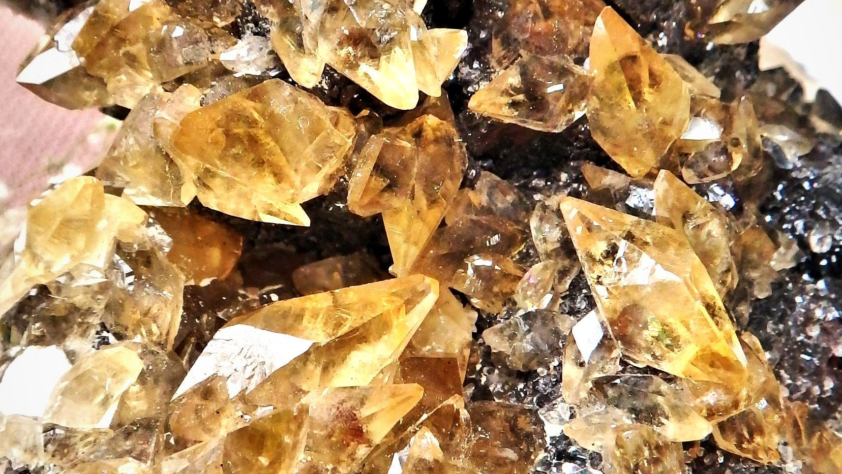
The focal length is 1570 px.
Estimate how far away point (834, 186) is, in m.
0.208
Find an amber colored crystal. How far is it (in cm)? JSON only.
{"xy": [457, 265], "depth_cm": 19.0}
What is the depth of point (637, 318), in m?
0.176
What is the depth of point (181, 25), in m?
0.186
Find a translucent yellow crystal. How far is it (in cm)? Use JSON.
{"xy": [297, 357], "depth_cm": 17.1}
